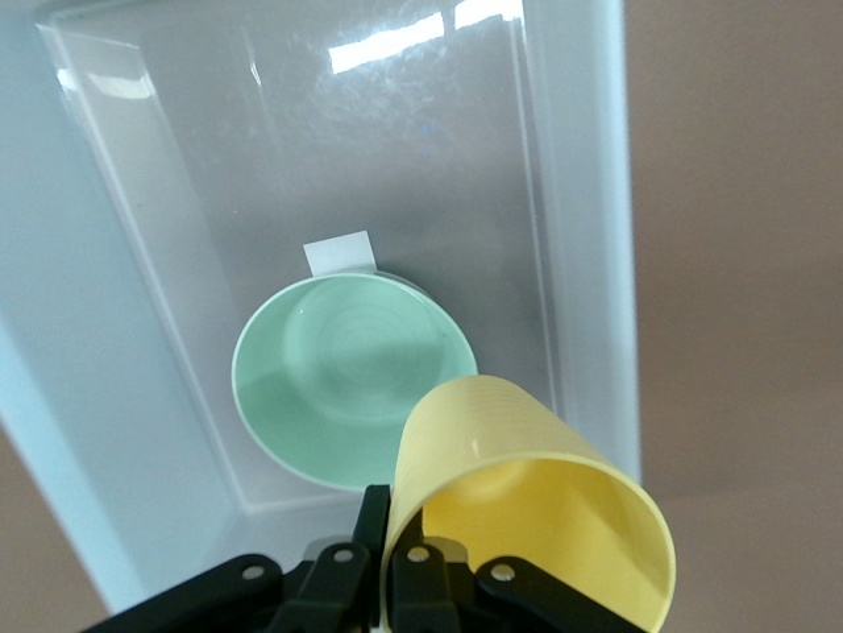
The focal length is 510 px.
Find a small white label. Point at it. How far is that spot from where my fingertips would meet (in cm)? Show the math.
Where the fingertips would meet: at (393, 515), depth ≈ 16.4 cm
Small white label: at (337, 255), depth ≈ 27.2 cm
Forward = object depth - fingertip depth = 27.2 - 16.4 = 10.8 cm
Right of the fingertips ≈ -3.6 cm
Down from the fingertips ≈ -9.8 cm
Distance = √(forward² + right² + down²) = √(10.8² + (-3.6)² + (-9.8)²) = 15.0 cm
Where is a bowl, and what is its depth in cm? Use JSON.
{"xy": [343, 383], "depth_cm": 30.1}
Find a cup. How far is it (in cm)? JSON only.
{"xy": [527, 489], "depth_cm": 19.7}
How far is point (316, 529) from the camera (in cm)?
31.7
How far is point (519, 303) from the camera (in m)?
0.281
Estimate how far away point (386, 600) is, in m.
0.123
